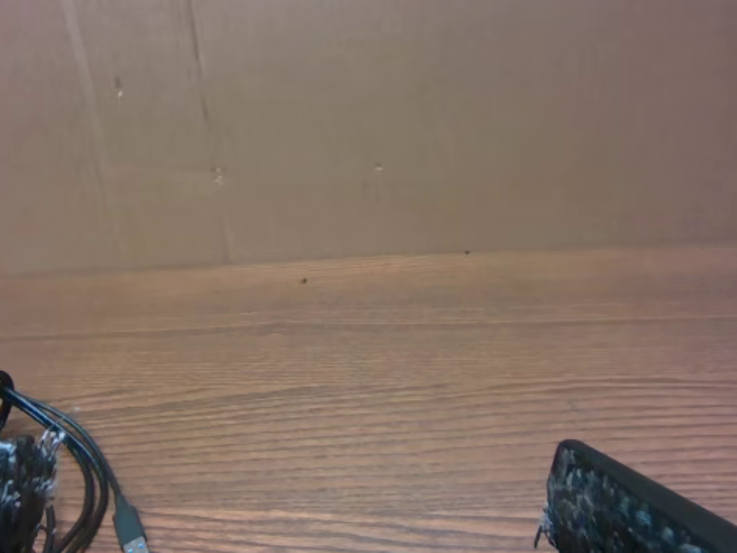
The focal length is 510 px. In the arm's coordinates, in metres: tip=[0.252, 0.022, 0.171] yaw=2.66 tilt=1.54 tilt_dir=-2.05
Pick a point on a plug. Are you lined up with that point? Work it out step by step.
Plug: pixel (131, 536)
Going straight down, the gripper lands: below the picture
Error right in the picture: about -0.119 m
Error up in the picture: about 0.125 m
Picture right, in the arm's axes = (cos(yaw), sin(yaw)) = (cos(2.66), sin(2.66)) = (-0.886, 0.463)
Picture up, in the arm's axes = (-sin(yaw), cos(yaw)) = (-0.463, -0.886)
Move = error right * picture right + error up * picture up = -0.119 * (-0.886, 0.463) + 0.125 * (-0.463, -0.886) = (0.048, -0.166) m
New position = tip + move = (0.252, 0.022) + (0.048, -0.166) = (0.300, -0.144) m
Length of the move = sqrt(0.048^2 + (-0.166)^2) = 0.173 m
Lined up (within 0.02 m)? 0.173 >= 0.02, so no
